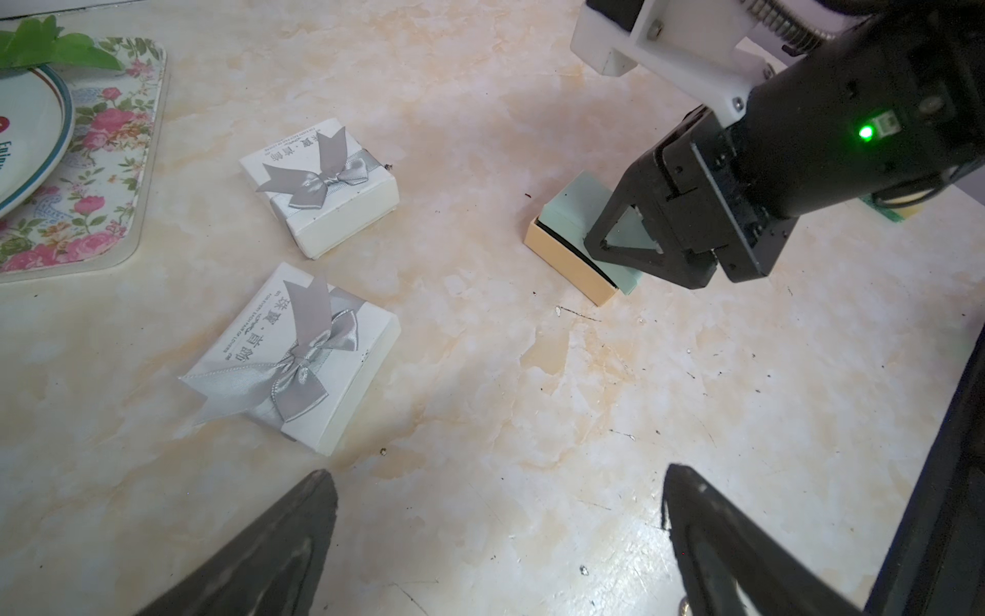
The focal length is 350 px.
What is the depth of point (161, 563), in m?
0.162
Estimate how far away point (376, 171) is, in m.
0.239
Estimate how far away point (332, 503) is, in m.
0.095
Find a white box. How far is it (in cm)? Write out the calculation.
Location: (357, 204)
Endpoints: (294, 135), (355, 232)
Apparent size = √((355 − 294)² + (232 − 135)²) = 115 px
Physical size ≈ 7.6 cm
Distance from the camera = focal length × physical size ÷ apparent size = 350 × 7.6 ÷ 115 = 23.1 cm
